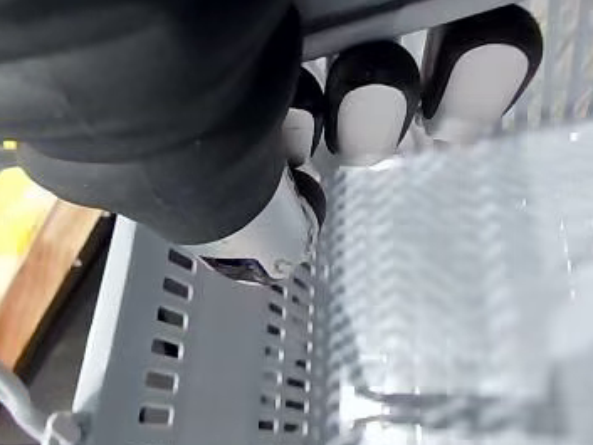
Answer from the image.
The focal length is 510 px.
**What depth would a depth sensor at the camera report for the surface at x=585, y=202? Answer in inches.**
Approx. 12.5 in.

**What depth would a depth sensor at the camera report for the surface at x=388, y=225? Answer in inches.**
Approx. 13.5 in.

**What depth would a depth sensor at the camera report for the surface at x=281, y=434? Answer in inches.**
Approx. 11.3 in.

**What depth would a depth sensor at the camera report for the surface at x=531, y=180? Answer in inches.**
Approx. 12.7 in.

